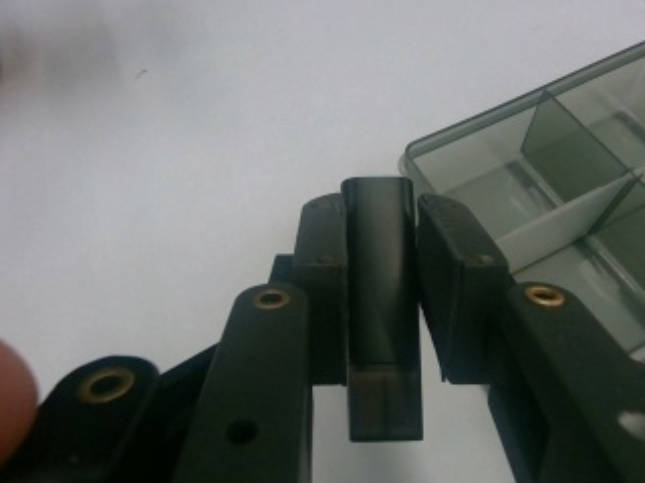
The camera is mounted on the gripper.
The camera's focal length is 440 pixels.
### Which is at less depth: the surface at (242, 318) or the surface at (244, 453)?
The surface at (244, 453).

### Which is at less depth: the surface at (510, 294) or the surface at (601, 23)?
The surface at (510, 294).

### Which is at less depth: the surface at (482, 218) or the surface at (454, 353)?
The surface at (454, 353).

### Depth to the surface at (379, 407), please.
~9.2 cm.

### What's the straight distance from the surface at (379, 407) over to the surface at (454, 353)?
~2.2 cm.

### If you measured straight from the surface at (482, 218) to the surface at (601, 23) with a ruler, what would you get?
~15.1 cm.

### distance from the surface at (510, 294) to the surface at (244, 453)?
~5.0 cm.

